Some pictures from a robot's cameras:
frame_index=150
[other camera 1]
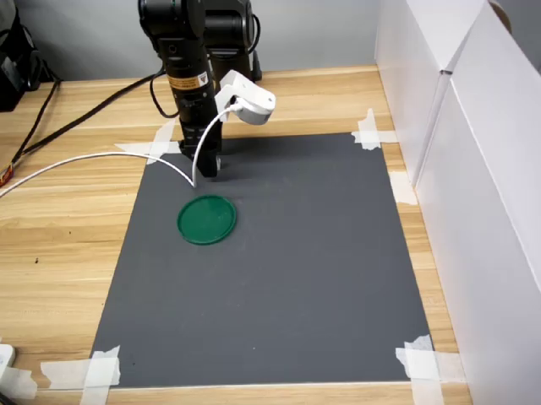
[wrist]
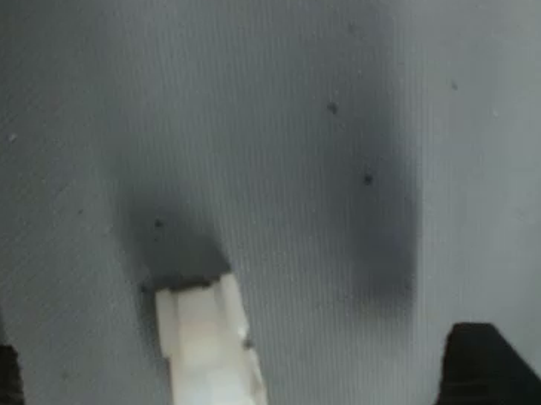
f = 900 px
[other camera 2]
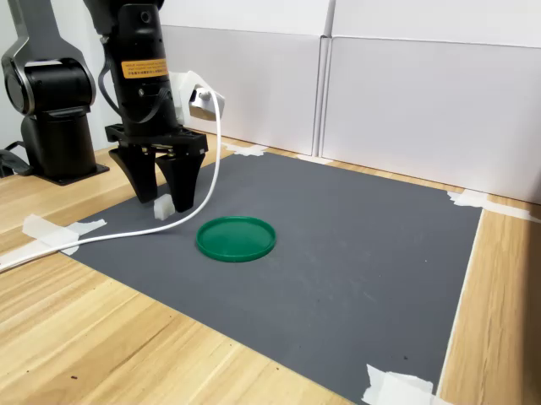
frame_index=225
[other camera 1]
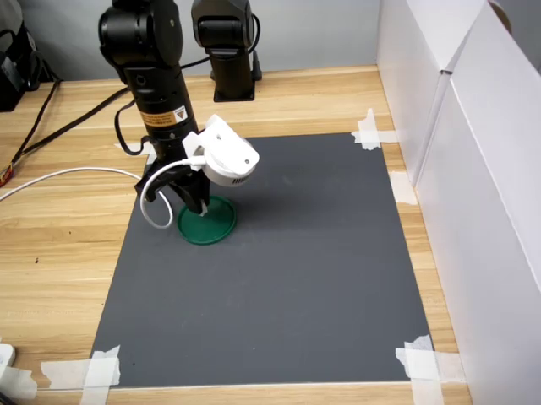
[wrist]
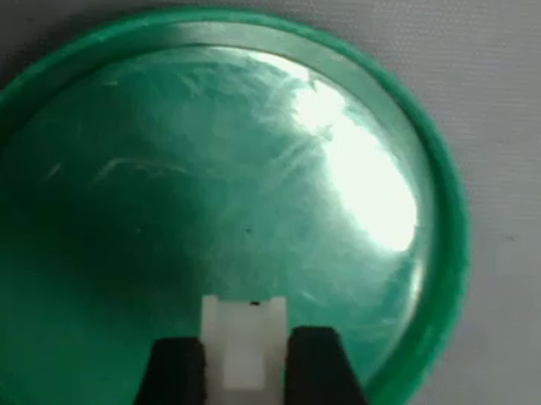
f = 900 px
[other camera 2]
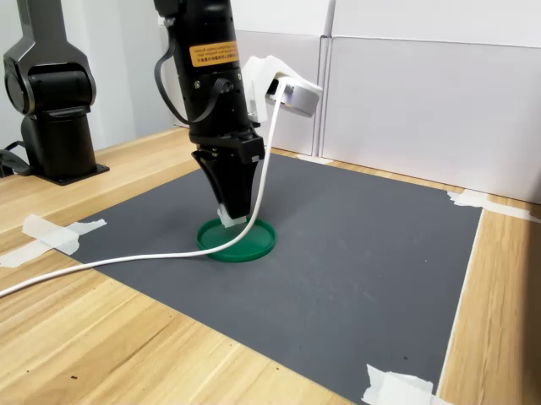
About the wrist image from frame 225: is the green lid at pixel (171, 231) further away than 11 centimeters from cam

yes

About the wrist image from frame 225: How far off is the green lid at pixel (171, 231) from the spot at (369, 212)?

roughly 3.3 centimeters

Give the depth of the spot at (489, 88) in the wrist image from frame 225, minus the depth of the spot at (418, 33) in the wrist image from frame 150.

3.3 centimeters

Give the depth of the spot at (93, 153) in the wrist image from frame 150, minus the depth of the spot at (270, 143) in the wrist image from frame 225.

-2.7 centimeters

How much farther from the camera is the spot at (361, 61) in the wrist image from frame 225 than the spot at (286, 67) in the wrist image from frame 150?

2.6 centimeters

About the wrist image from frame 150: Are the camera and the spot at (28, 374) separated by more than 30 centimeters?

no

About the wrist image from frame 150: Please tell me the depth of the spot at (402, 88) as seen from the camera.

roughly 12.1 centimeters

